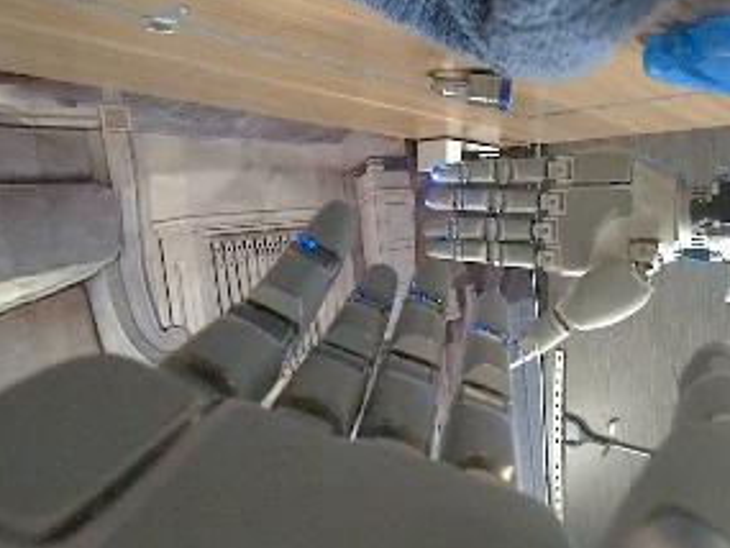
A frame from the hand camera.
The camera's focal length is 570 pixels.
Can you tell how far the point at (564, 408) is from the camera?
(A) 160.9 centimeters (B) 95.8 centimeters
A
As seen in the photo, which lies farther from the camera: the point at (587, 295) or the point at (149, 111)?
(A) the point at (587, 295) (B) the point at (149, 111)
B
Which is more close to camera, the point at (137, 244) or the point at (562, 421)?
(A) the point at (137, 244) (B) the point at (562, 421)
A
